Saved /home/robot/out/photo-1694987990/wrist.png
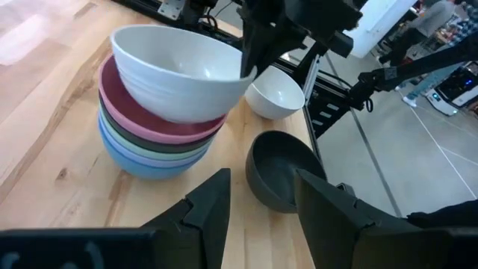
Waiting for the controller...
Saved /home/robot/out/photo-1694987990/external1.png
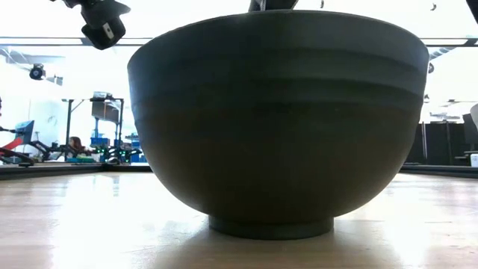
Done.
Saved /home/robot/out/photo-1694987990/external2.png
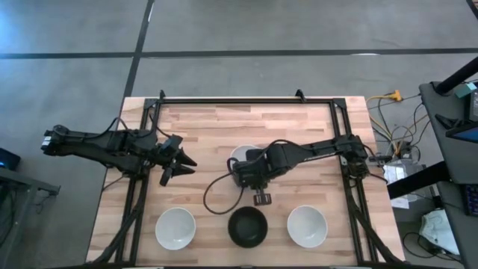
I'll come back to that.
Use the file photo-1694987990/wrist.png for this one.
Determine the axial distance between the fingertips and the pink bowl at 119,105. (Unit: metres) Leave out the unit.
0.146
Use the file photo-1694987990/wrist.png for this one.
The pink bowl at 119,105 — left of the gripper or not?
Yes.
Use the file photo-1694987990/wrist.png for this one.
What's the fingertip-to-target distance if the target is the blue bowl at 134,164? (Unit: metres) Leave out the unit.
0.215
